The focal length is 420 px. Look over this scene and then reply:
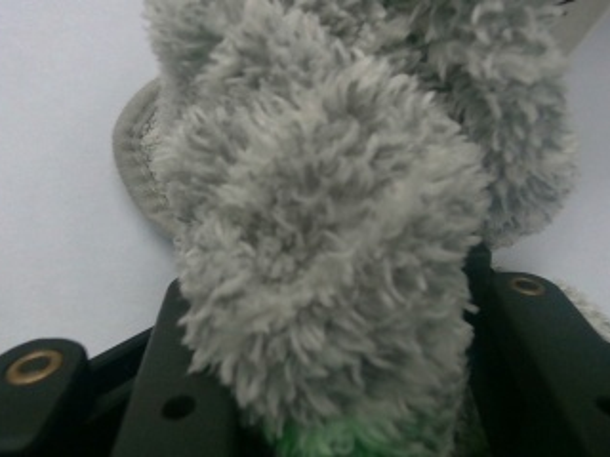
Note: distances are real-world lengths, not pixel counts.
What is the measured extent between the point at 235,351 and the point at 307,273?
16 millimetres

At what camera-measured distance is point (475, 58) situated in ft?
0.224

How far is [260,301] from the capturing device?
6.1 cm

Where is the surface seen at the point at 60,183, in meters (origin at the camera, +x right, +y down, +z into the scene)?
(-0.078, -0.014, 0.133)

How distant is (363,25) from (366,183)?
0.093 feet

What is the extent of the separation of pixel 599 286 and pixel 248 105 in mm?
112

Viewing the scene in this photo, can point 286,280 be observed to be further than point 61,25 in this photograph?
No

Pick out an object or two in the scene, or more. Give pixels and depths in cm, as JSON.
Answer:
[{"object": "grey fluffy slipper", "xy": [330, 219], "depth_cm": 6.2}]

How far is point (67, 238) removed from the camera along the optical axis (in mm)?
127

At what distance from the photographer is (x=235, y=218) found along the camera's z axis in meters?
0.064

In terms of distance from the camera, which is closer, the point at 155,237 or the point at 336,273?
the point at 336,273

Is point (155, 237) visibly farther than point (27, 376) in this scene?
Yes

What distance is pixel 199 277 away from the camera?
66 mm

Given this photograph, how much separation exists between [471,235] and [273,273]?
1.26 inches

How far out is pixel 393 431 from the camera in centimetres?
6.4

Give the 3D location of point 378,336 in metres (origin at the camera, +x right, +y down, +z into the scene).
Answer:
(0.011, 0.016, 0.061)

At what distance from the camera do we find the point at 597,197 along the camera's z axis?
0.125 m

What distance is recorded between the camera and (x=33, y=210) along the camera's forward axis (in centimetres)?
13.0
